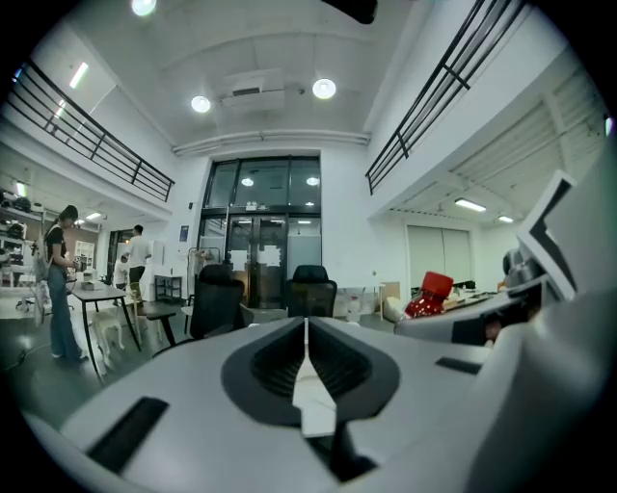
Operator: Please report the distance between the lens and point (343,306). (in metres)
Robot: I'd say 2.991 m.
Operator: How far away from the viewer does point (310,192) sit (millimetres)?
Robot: I'd say 3930 mm.
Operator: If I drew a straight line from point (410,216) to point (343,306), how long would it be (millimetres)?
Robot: Approximately 3122 mm.
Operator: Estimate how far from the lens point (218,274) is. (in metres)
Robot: Somewhere near 1.121 m.
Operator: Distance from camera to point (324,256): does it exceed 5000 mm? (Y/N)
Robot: N
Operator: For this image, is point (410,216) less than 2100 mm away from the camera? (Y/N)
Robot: N
